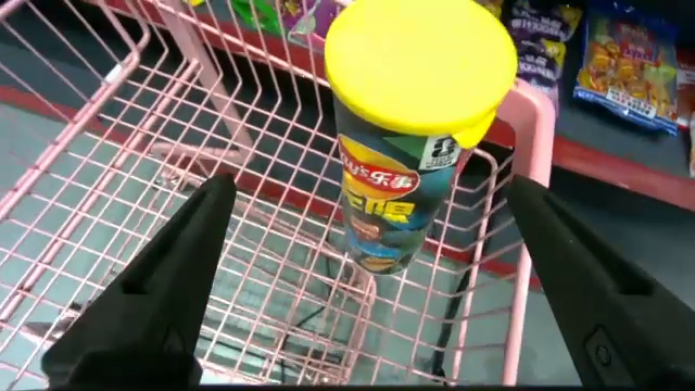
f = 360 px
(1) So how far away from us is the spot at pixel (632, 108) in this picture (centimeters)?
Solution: 51.4
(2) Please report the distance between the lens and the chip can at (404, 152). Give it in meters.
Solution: 0.140
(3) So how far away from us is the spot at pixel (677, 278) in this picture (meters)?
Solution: 0.929
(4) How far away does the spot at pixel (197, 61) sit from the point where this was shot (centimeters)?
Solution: 43.4
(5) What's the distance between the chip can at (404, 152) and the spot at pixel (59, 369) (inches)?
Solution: 4.6
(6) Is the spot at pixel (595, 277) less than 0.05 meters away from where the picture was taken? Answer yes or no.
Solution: No
